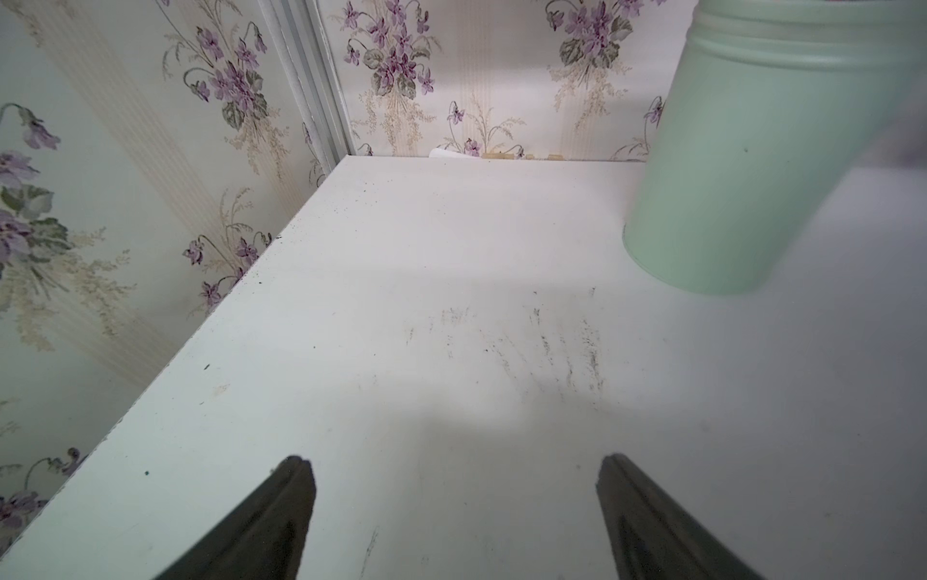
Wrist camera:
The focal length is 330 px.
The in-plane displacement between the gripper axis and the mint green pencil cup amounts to 15 cm right and 10 cm up.
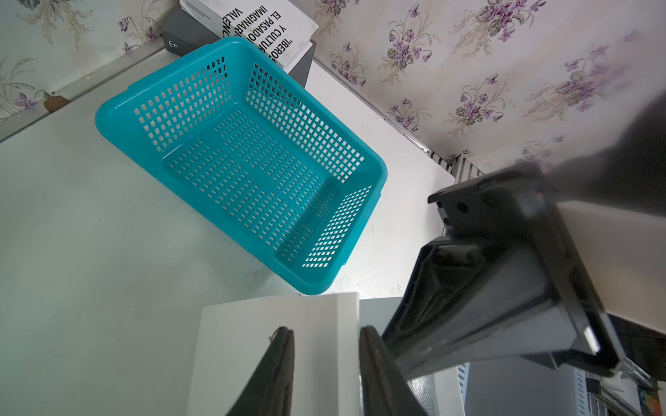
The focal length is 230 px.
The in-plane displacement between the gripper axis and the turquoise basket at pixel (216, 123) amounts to 21 cm left and 2 cm up.
